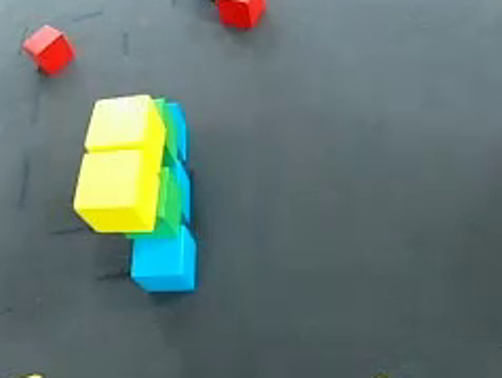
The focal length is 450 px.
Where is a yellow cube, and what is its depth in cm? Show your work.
Pixel: (117, 180)
Edge pixels: (117, 150), (117, 231)
Apparent size = 231 - 150 = 81 px
Actual size: about 3.8 cm
Depth = focal length * actual size / apparent size = 450 * 3.8 / 81 = 21.1 cm
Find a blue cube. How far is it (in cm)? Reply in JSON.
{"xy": [165, 260], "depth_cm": 24.1}
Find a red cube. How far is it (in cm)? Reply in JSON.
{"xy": [239, 1], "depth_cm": 32.2}
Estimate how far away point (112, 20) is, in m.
0.388
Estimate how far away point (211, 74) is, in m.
0.331
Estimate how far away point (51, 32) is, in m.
0.354
